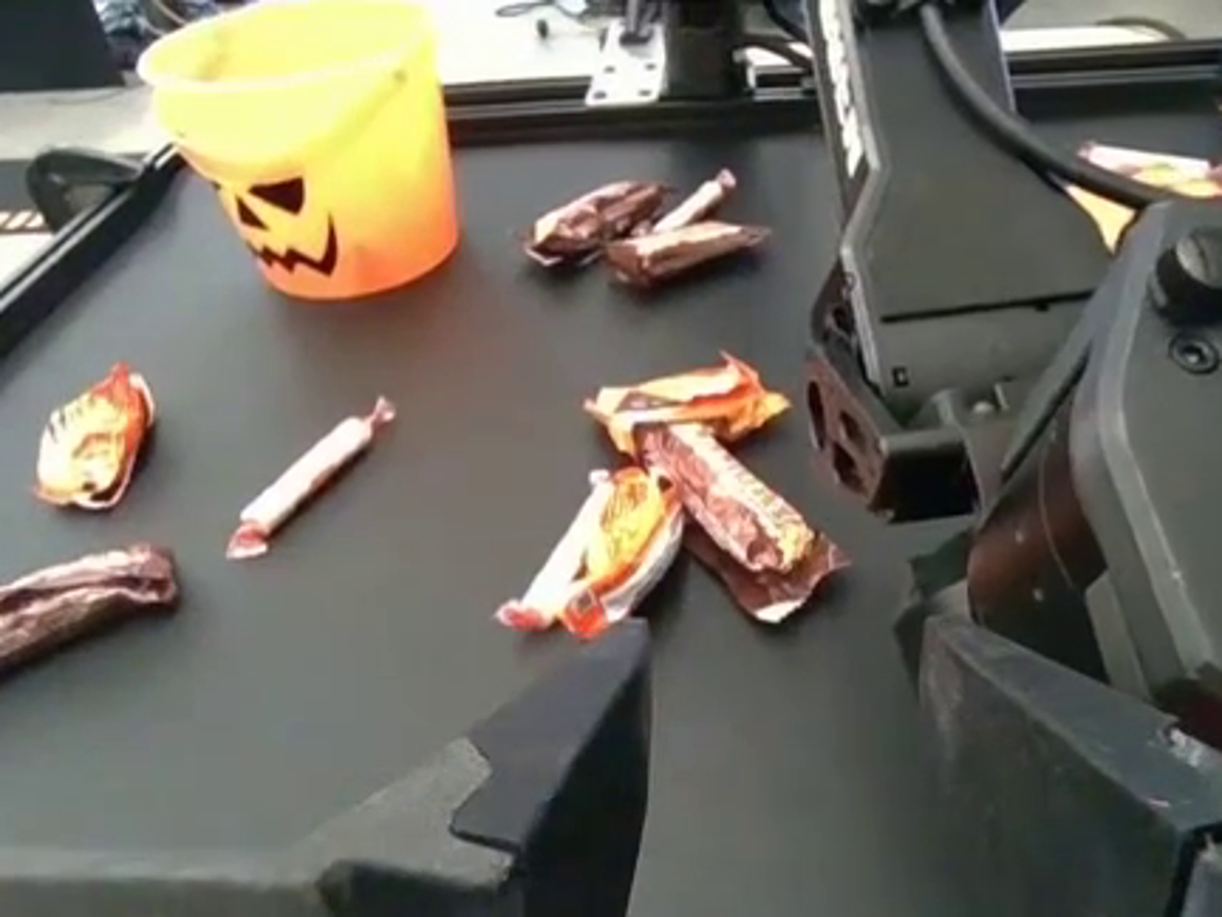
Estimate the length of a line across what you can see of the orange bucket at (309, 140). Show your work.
Actual size ≈ 12.5 cm
Edge pixels: (195, 172), (449, 127)
Apparent size = √((449 − 195)² + (172 − 127)²) = 258 px
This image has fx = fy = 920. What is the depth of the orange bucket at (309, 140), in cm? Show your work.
Depth = focal length × actual size ÷ apparent size = 920 × 12.5 ÷ 258 = 44.6 cm
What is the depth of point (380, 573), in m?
0.341
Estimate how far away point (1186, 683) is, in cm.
10.4
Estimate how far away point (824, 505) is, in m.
0.350
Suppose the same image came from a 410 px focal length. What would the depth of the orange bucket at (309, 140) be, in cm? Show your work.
Depth = focal length × actual size ÷ apparent size = 410 × 12.5 ÷ 258 = 19.9 cm
